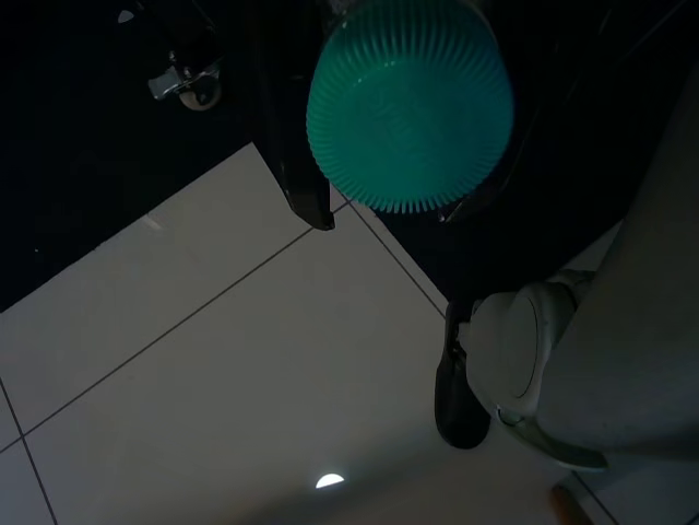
What's the depth of the spot at (x=304, y=74) in this frame?
Answer: 7.1 centimeters
Along the viewing direction, how far away is the spot at (x=369, y=174)?
Answer: 7.0 centimeters
How far into the scene is the teal ribbed container at (x=410, y=103), counting from the camera?
Answer: 6.3 centimeters
From where this photo was taken, how far away is the spot at (x=558, y=321)?
Answer: 23.7 centimeters
